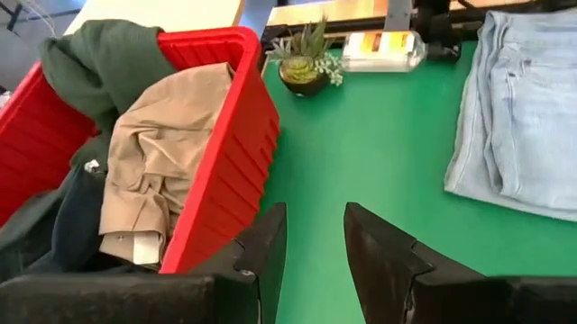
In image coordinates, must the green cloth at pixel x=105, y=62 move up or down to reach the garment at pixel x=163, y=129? down
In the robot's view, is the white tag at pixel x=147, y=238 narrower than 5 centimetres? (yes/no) yes
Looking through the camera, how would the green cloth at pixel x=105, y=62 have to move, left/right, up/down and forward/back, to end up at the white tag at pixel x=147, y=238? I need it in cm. right: 11.1 centimetres; down: 28.5 centimetres; back: 7.5 centimetres
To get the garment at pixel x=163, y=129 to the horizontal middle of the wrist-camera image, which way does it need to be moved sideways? right
